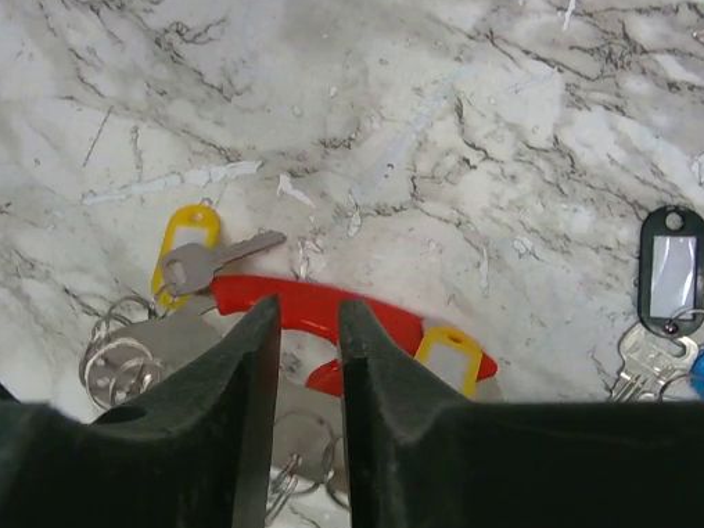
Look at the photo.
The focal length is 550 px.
[INFO] depth to the yellow-tagged key @ <186, 252>: 23 centimetres
[INFO] depth of pixel <165, 487>: 5 centimetres
[INFO] depth reading for the black-tagged key @ <671, 269>: 20 centimetres
[INFO] which farther the table @ <304, 43> vs pixel <47, 495>: The table @ <304, 43>
[INFO] pixel <685, 93> distance to camera: 20 centimetres
[INFO] est. distance the table @ <304, 43> to the black-tagged key @ <671, 269>: 17 centimetres
